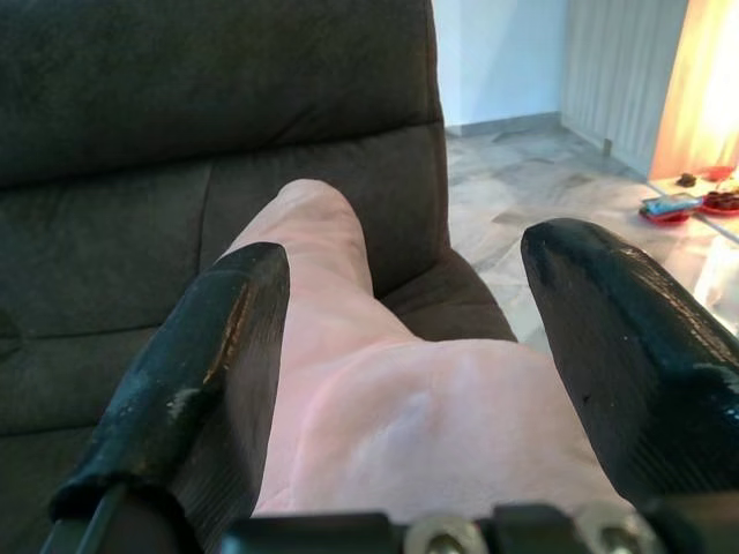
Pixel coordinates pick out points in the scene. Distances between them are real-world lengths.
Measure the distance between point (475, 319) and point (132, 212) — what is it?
0.43 m

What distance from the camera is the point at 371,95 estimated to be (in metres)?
0.54

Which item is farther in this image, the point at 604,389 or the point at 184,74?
the point at 184,74

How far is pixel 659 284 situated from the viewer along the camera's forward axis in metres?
0.07

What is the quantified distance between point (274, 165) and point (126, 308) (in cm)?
25.8

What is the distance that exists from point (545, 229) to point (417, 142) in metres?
0.51

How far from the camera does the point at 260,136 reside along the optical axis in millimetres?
544

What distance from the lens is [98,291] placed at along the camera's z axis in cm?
57.1

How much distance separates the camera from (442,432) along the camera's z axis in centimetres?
12.5

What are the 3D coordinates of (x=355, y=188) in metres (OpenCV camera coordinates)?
(-0.016, -0.097, 0.558)

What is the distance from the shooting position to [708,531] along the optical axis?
0.05 meters

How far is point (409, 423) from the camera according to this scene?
0.13 metres

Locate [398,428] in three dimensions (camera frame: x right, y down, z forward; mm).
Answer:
(9, 46, 134)

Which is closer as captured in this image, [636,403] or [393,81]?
[636,403]

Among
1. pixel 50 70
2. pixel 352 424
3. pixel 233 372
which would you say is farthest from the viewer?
pixel 50 70

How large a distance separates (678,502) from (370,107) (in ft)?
1.77

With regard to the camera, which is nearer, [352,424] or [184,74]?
[352,424]

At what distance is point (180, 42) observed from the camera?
0.49 meters

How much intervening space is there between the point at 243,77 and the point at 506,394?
0.48 m

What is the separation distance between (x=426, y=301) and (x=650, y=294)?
501 millimetres

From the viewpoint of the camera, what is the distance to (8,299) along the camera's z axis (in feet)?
1.90

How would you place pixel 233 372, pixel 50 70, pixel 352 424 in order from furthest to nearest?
pixel 50 70 → pixel 352 424 → pixel 233 372

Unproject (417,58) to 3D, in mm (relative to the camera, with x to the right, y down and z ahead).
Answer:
(57, -248, 543)
